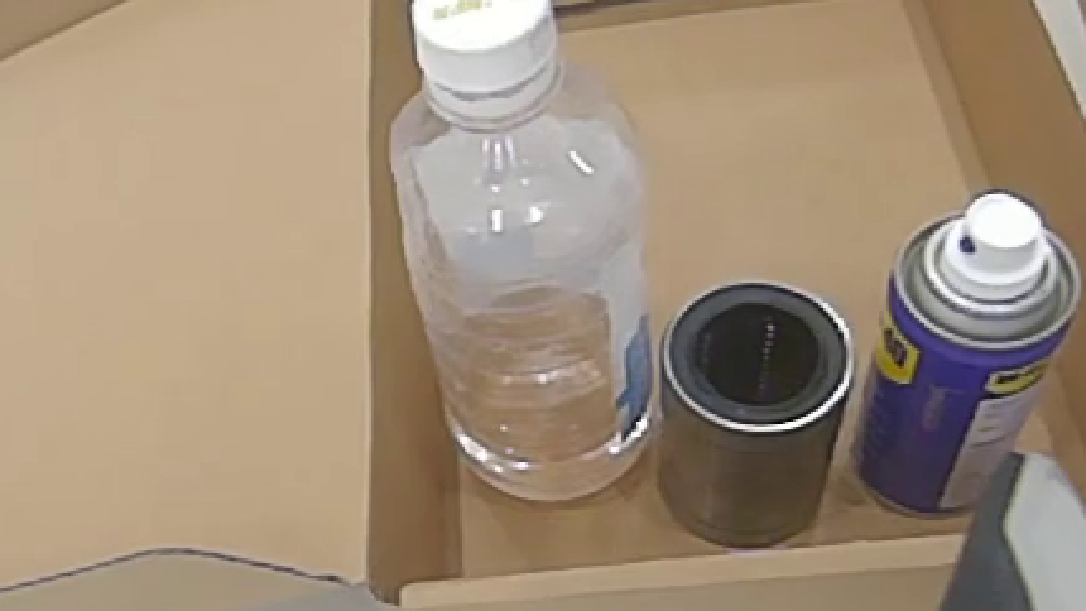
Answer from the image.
Between the black cylinder located at x=756, y=372 and the plastic bottle, which is nearer the lens? Format: JSON Answer: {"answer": "plastic bottle"}
Determine the physical width of the spray can. [inches] Format: JSON Answer: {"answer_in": 1.6}
depth of the spray can
[inches] Format: JSON Answer: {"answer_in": 11.4}
